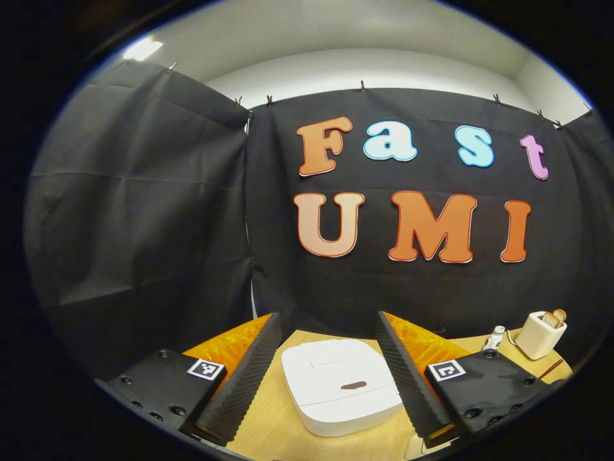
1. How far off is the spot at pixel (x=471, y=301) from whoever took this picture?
57.6 cm
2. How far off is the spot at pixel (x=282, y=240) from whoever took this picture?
95.0 cm
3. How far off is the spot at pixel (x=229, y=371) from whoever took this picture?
6.7 cm
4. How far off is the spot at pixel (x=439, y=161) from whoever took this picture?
63.8 cm
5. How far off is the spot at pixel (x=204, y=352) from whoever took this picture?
8.1 cm
